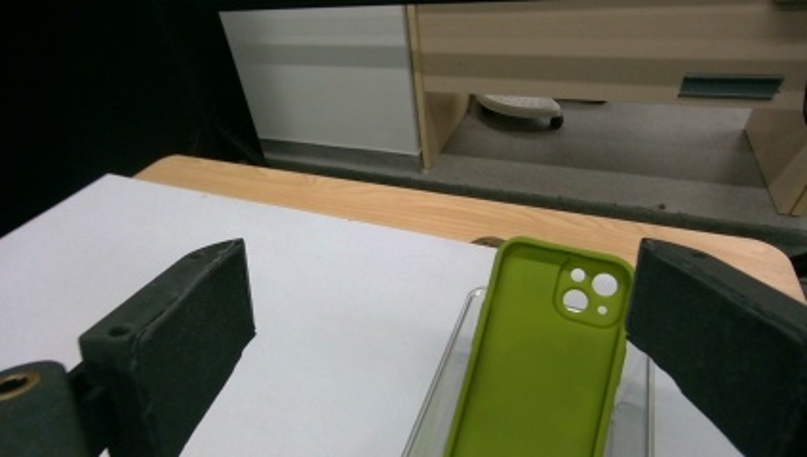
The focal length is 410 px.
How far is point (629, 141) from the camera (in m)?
1.68
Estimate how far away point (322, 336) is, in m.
0.33
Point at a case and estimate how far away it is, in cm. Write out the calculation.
Location: (547, 370)
Opposite edges: (473, 343), (621, 376)
Apparent size = sqrt((621 - 473)^2 + (376 - 343)^2) = 152 px
Actual size: about 7.6 cm
Depth = focal length * actual size / apparent size = 410 * 7.6 / 152 = 20.5 cm
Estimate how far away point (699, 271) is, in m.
0.08
